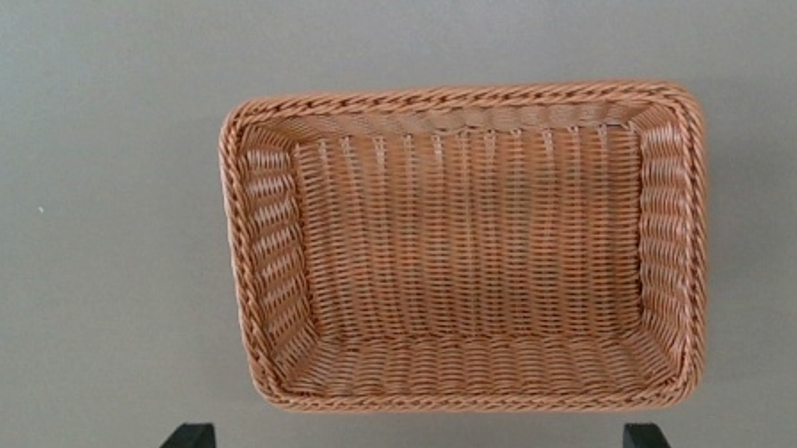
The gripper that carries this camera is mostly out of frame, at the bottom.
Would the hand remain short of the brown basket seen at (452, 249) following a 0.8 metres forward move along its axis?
no
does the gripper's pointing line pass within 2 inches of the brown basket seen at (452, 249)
yes
